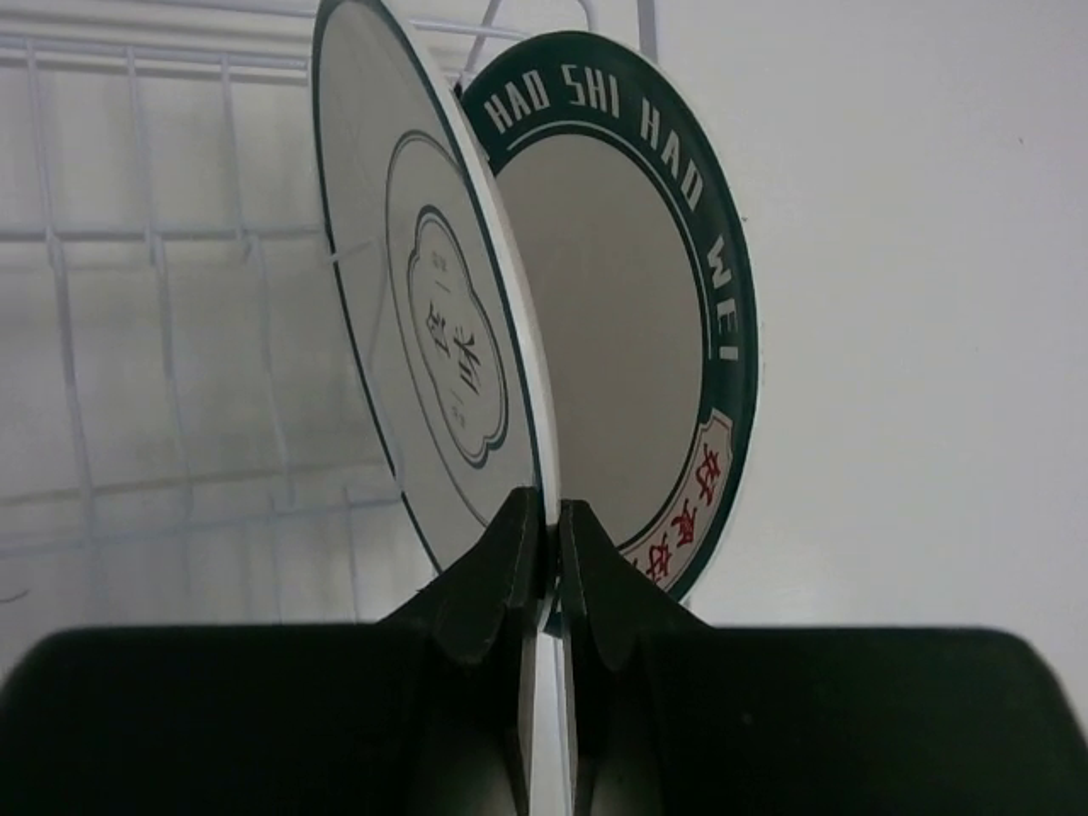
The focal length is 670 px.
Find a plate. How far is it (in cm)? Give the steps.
Location: (602, 160)
Endpoints: (567, 32), (706, 563)
Apparent size = sqrt((706 - 567)^2 + (563 - 32)^2) = 549 px
True size ≈ 13.5 cm
Distance = focal length * true size / apparent size = 670 * 13.5 / 549 = 16.5 cm
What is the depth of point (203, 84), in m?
0.259
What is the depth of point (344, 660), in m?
0.035
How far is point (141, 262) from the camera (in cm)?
25.5
